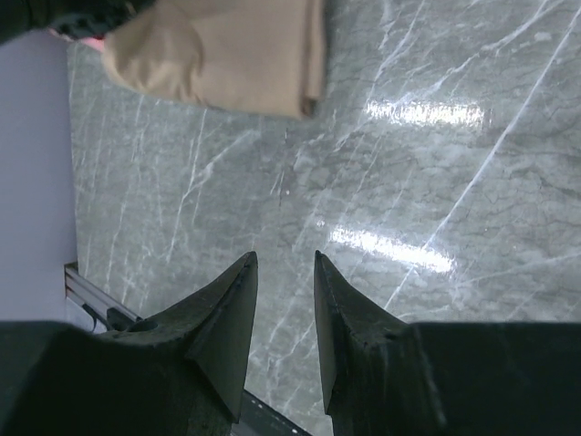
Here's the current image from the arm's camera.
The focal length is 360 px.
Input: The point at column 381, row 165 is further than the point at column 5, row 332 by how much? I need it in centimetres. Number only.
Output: 26.0
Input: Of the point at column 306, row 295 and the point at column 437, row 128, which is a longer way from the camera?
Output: point at column 306, row 295
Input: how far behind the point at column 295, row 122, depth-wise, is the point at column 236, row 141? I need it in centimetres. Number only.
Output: 5.2
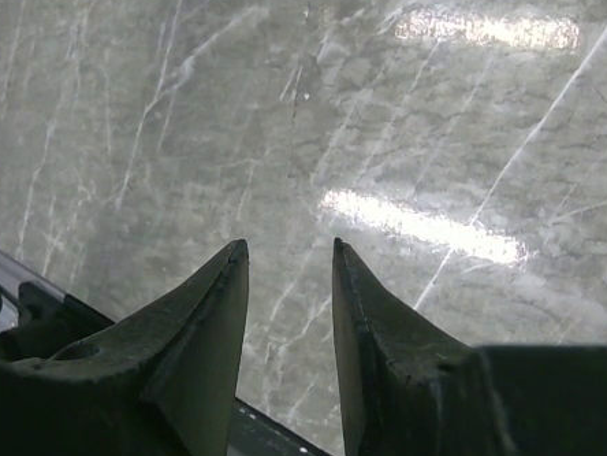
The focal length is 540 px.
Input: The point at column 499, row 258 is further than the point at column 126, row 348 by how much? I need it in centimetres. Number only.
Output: 22.9
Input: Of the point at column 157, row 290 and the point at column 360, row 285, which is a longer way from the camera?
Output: point at column 157, row 290
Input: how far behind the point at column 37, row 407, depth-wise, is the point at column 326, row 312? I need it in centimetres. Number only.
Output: 34.5
